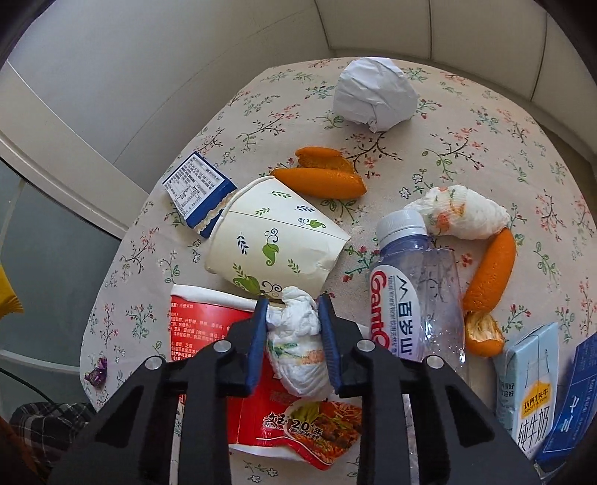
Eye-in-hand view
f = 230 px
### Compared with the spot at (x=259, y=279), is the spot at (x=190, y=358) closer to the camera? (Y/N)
Y.

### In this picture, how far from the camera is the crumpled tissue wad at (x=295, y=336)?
Approximately 10.1 cm.

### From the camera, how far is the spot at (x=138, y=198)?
Around 27.8 cm.

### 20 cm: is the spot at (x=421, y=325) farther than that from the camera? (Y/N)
N.

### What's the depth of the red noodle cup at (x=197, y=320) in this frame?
Its depth is about 10.9 cm.

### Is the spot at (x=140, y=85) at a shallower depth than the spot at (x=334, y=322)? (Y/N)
N.

